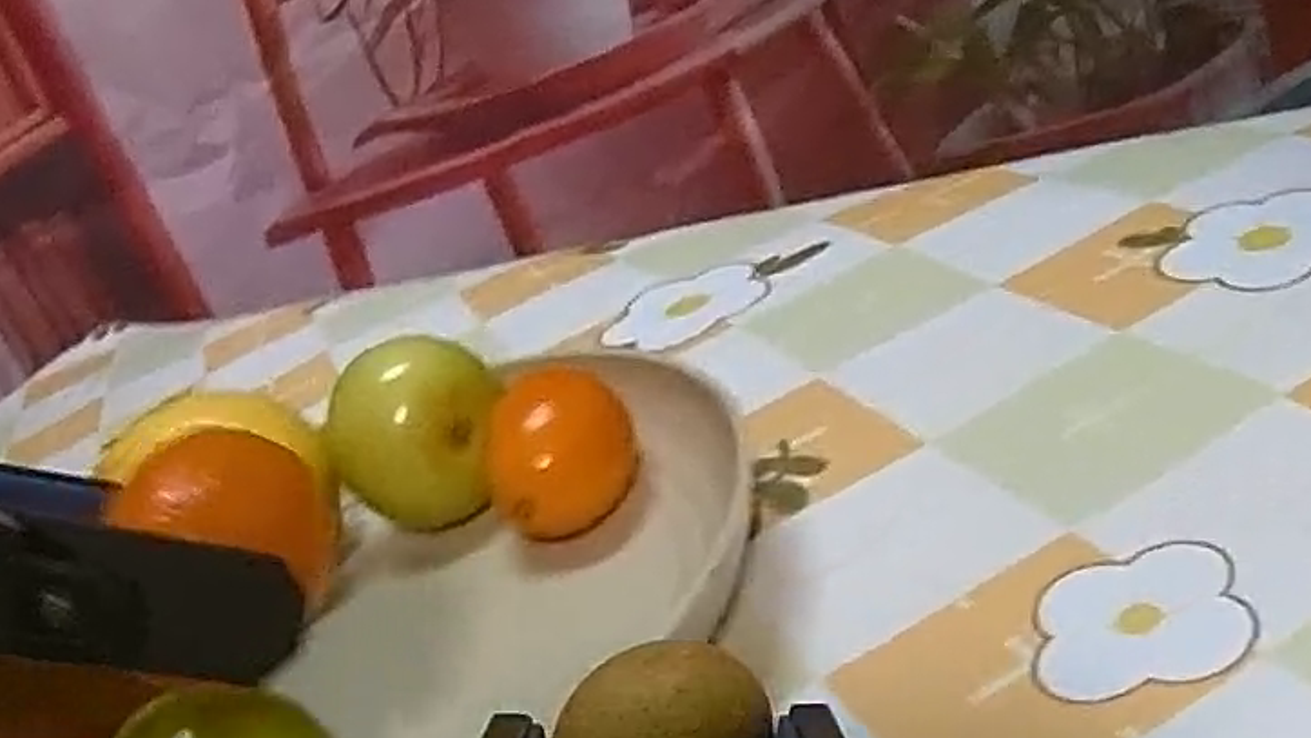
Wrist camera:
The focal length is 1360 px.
<question>Is the width of the tangerine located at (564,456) small enough for fingers that open to 10 millimetres? Return a boolean.</question>
<answer>False</answer>
<question>The small brown kiwi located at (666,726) stays put while the beige plate located at (434,635) is moved to it. Is that move closer to the camera or farther from the camera?</question>
<answer>Closer.</answer>
<question>Camera-relative depth: does the small brown kiwi move closer or farther to get to the tangerine?</question>
<answer>Farther.</answer>
<question>The small brown kiwi: which way does the beige plate located at (434,635) have to move to get there, right or left?</question>
<answer>Right.</answer>
